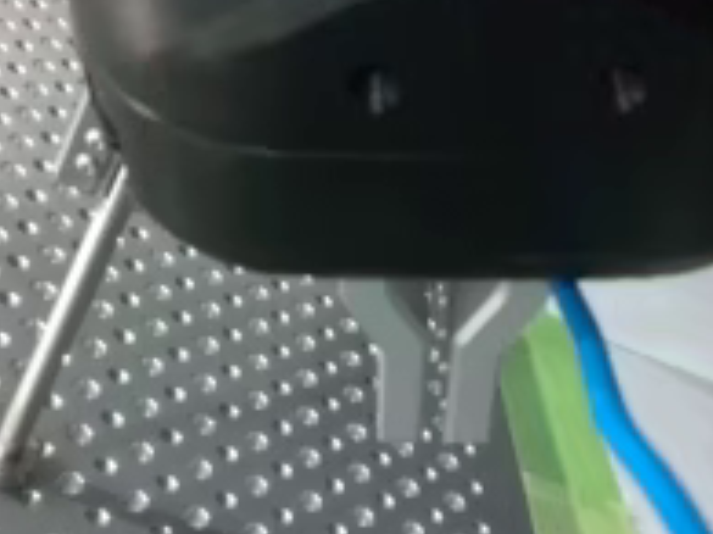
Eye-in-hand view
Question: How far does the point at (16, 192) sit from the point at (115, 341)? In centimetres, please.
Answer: About 7.7 centimetres.

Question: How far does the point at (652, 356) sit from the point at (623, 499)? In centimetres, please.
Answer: About 12.4 centimetres.

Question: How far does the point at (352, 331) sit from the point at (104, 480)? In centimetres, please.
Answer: About 14.8 centimetres.

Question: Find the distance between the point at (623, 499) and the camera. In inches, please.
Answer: About 17.9 inches.

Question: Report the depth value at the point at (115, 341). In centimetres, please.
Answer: About 38.0 centimetres.

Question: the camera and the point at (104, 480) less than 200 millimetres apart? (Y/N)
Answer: N.

